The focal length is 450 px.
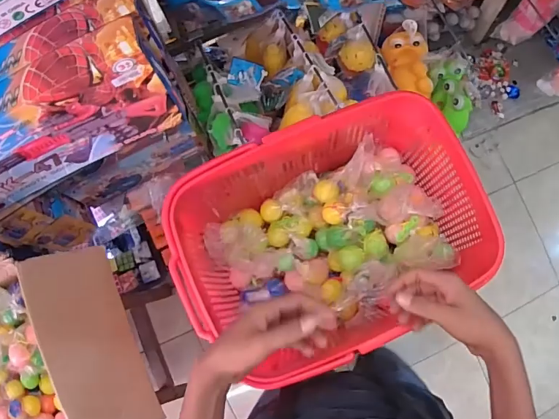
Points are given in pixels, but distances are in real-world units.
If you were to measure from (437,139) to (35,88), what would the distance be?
504 mm

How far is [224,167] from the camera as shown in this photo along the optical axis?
585 mm

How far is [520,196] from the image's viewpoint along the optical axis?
1398mm

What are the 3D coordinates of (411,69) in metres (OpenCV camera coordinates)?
(0.257, -0.288, 0.852)

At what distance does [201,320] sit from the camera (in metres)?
0.53

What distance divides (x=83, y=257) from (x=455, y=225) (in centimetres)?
55.4

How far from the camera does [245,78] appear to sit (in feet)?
2.53

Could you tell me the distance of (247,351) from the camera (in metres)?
0.42

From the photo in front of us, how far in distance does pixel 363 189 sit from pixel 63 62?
0.43m

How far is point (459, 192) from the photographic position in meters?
0.60

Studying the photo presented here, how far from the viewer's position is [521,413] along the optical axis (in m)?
0.37

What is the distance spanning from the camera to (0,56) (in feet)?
1.39

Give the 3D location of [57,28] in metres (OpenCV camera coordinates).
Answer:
(-0.246, -0.199, 0.420)

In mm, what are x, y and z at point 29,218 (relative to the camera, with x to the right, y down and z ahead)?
(-439, 6, 700)

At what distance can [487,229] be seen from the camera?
1.817 feet

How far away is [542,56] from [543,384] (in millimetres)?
1217
